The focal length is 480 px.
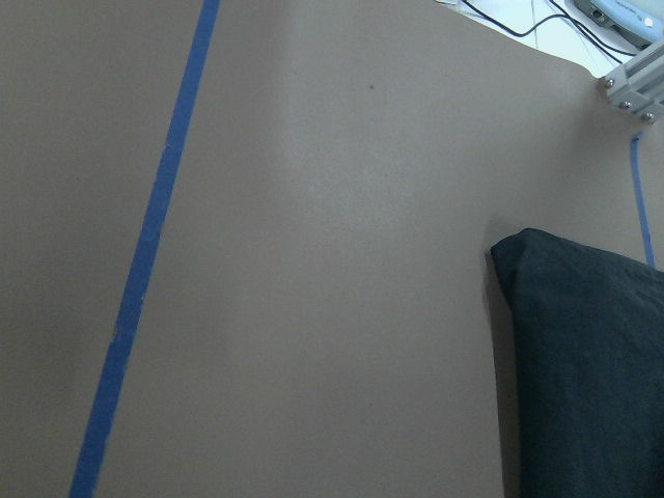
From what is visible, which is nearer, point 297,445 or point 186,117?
point 297,445

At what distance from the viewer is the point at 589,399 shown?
0.309 m

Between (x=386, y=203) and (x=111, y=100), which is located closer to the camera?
(x=111, y=100)

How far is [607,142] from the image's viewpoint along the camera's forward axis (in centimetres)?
44.6

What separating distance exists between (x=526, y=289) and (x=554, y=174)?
0.122 meters

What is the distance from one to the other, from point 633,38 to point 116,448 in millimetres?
859

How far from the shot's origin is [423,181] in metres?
0.339

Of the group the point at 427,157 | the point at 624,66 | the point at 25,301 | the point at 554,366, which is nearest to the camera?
the point at 25,301

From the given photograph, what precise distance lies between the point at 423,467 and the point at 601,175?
12.11 inches

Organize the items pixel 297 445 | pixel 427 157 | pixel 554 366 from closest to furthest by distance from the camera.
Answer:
pixel 297 445 → pixel 554 366 → pixel 427 157

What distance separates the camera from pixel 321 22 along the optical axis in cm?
34.9

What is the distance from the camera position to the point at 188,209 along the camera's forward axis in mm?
263

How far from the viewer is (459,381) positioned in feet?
0.977

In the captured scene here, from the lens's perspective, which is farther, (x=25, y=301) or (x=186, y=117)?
(x=186, y=117)

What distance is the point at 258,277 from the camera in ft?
0.876

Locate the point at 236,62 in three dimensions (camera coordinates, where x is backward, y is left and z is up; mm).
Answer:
(-307, 61, 120)

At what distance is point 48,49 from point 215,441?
226 mm

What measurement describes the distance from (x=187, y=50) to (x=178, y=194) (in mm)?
98

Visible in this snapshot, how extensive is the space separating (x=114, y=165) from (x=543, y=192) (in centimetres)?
31.3

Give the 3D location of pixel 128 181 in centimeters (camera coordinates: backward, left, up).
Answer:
(-25.5, 10.8, 3.7)

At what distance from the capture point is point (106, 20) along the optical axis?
0.920 feet

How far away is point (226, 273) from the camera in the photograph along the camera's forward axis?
0.260 metres

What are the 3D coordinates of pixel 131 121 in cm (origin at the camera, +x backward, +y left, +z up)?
(-26.6, 11.1, 7.2)
